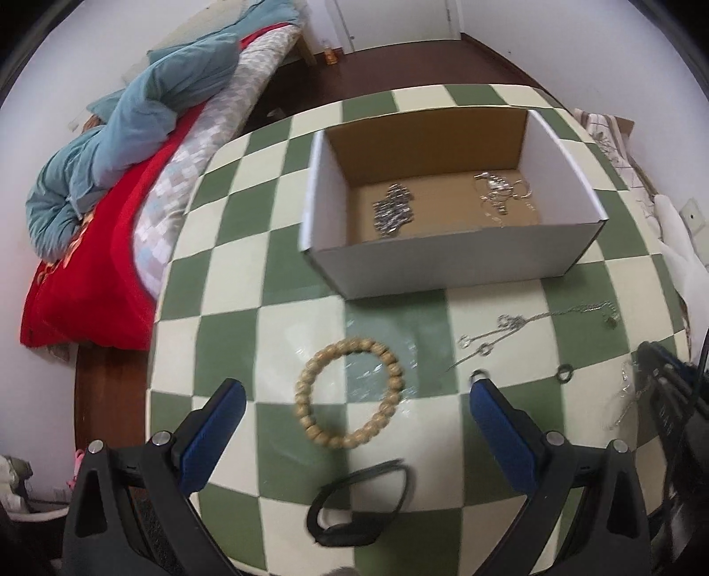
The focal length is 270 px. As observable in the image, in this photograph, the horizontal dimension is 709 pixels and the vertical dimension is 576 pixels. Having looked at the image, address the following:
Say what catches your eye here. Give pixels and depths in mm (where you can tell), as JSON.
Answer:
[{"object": "black wristband", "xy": [359, 505], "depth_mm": 147}, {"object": "wooden bead bracelet", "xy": [350, 395]}, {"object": "white cardboard box", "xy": [448, 262], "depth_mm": 153}]

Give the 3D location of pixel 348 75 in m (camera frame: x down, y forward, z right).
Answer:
(-1.398, 1.259, -0.052)

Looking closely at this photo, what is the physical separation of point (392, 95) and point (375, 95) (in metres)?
0.027

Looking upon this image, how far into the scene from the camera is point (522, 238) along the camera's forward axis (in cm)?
12.6

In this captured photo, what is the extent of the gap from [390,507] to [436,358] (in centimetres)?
10.8

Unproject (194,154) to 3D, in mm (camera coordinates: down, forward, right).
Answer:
(-279, 396, -311)

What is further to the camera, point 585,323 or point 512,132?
point 512,132

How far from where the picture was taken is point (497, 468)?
0.439 feet

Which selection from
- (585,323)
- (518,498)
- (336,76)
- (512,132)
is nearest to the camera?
(518,498)

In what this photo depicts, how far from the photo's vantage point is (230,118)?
0.472 meters

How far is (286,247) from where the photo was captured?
0.239 meters

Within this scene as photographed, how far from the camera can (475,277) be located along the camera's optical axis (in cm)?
17.1

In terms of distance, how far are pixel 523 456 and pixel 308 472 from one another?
0.153 m

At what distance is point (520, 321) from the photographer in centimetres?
16.4

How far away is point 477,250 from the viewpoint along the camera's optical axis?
0.139 metres

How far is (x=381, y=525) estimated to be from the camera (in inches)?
5.39

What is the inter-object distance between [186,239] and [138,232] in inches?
4.81

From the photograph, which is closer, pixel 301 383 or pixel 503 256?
pixel 503 256
